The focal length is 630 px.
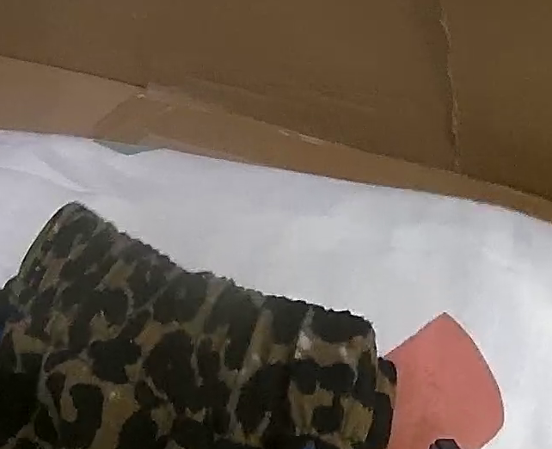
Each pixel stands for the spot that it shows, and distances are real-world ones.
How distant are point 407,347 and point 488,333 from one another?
27 mm

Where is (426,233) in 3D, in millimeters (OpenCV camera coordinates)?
(55, 3, 232)

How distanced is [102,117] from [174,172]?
79mm

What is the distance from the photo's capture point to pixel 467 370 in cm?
18.8

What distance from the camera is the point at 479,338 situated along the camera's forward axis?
19.5 centimetres

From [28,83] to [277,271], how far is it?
0.787ft

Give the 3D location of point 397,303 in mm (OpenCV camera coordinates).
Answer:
(41, 26, 213)

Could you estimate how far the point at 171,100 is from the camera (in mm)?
329

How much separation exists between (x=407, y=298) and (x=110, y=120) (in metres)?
0.193

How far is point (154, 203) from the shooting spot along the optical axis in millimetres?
270

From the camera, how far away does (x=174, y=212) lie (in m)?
0.264

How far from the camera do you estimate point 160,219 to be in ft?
0.861

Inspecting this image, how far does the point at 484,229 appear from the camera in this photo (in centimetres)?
22.8

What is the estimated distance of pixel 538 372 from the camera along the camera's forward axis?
18.0 cm

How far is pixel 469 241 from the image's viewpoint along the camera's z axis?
224 millimetres

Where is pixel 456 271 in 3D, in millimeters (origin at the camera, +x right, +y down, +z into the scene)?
(62, 16, 216)

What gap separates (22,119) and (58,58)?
4.6 cm

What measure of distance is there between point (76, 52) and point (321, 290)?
0.744 ft
